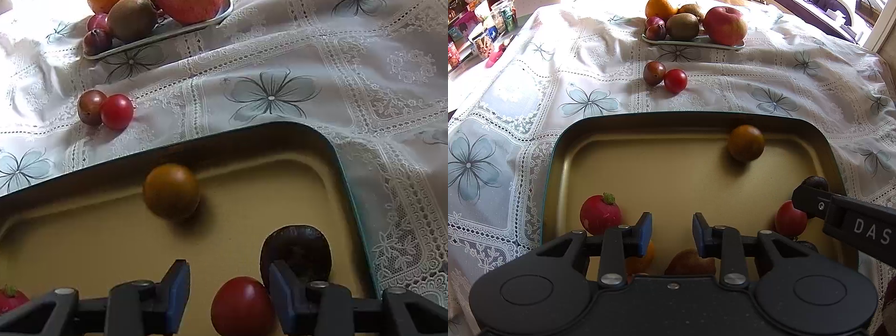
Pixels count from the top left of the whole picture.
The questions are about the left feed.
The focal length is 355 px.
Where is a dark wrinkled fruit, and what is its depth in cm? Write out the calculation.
Location: (294, 252)
Opposite edges: (259, 260), (329, 249)
Size in pixels = sqrt((329 - 259)^2 + (260 - 249)^2) = 71 px
True size ≈ 4.0 cm
Depth = focal length * true size / size in pixels = 355 * 4.0 / 71 = 20.0 cm
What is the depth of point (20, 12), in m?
0.536
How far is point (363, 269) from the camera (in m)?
0.180
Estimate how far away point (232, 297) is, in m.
0.184
